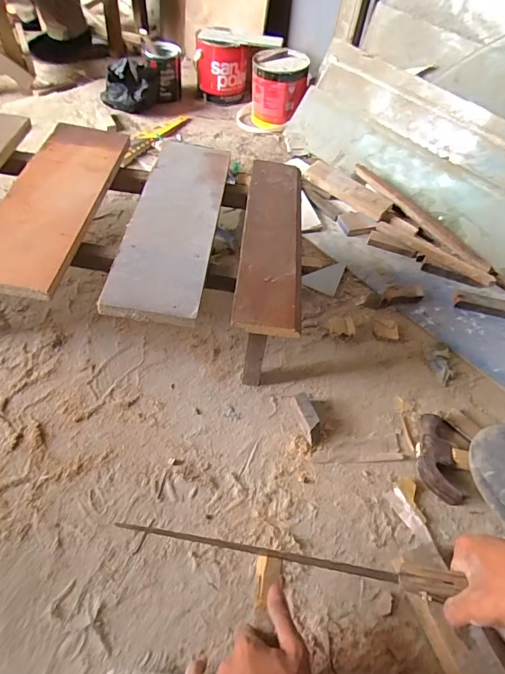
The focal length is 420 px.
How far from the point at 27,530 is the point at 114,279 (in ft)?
1.116

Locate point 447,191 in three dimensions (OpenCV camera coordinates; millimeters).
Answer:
(437, -325, 934)

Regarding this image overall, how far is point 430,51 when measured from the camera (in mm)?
944

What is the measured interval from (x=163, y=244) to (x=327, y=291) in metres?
0.387

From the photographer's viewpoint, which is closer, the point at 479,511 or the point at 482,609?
the point at 482,609

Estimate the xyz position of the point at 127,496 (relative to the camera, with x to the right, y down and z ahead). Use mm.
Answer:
(-169, 217, 566)

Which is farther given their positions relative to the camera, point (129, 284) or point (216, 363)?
point (216, 363)

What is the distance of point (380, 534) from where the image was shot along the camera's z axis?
1.857 feet

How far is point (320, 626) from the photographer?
495mm

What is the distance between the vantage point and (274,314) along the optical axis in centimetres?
48.9

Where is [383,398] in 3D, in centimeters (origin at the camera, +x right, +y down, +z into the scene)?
(22.0, 10.4, 70.2)

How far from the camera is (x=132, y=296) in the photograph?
47.2 centimetres

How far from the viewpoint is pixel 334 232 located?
921 mm

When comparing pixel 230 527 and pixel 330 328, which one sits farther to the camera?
pixel 330 328

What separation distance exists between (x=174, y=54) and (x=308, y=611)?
1328 mm

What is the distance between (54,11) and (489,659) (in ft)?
5.763

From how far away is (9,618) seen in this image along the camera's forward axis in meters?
0.475

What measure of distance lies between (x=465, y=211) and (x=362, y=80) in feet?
1.402

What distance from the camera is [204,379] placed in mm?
684

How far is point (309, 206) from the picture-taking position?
37.48 inches

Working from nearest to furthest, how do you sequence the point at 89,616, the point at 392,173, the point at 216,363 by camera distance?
the point at 89,616
the point at 216,363
the point at 392,173

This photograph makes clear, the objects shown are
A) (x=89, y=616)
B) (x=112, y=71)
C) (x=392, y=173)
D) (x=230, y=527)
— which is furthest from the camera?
(x=112, y=71)

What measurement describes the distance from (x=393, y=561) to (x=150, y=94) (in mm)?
1213
